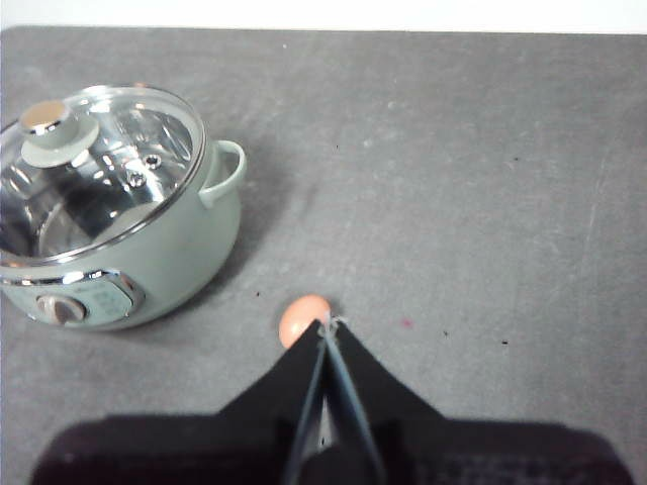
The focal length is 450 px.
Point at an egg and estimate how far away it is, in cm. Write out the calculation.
Pixel: (308, 308)
Opposite edges: (279, 332), (327, 301)
Size in pixels = √((327 - 279)² + (332 - 301)²) = 57 px
Real size ≈ 5.3 cm
Depth = focal length × real size / size in pixels = 450 × 5.3 / 57 = 41.8 cm
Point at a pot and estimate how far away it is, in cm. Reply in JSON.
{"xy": [119, 202], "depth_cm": 52.3}
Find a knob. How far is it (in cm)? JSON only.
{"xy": [62, 310], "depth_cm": 39.1}
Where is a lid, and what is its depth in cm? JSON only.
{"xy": [95, 162], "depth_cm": 48.9}
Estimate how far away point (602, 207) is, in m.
0.494
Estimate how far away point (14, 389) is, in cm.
44.9
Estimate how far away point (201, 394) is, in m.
0.424
